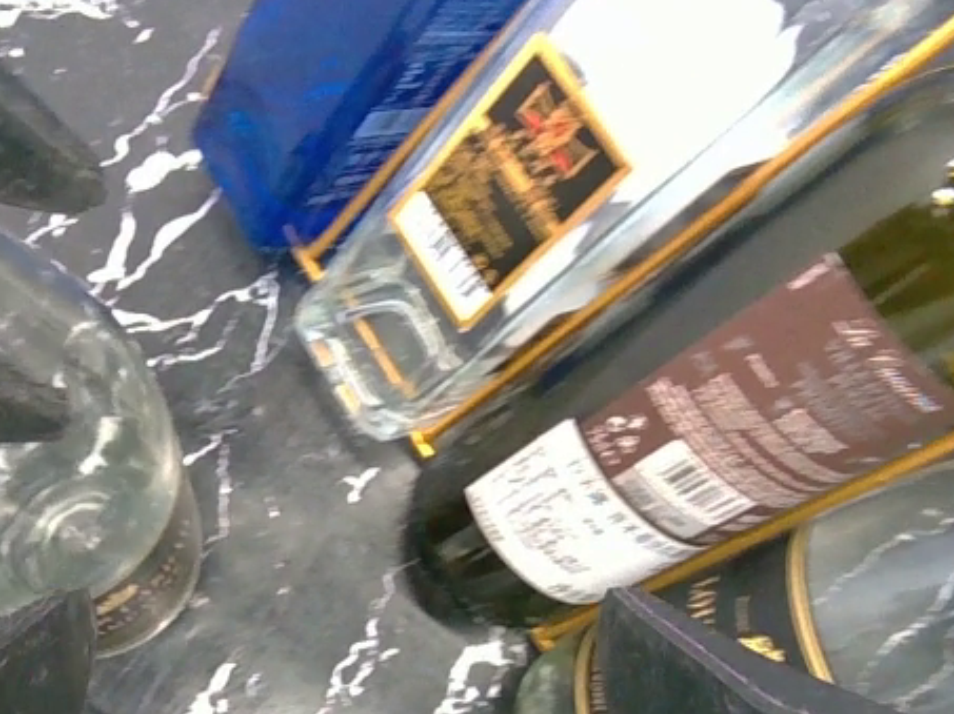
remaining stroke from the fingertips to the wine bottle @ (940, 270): 7 cm
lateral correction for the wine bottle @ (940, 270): 13 cm right
